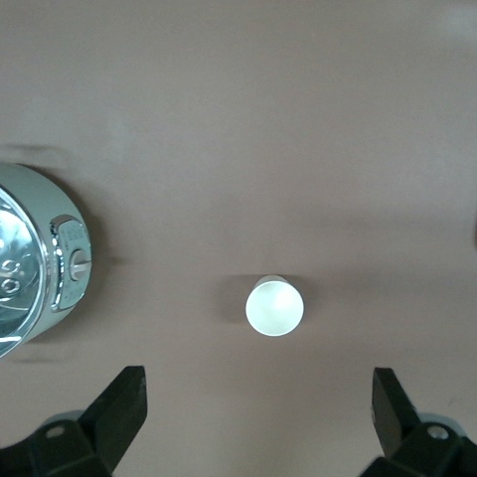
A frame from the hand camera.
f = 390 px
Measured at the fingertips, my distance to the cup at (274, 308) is 353 millimetres.
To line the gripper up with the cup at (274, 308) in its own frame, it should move 2 millimetres left and 56 millimetres down.
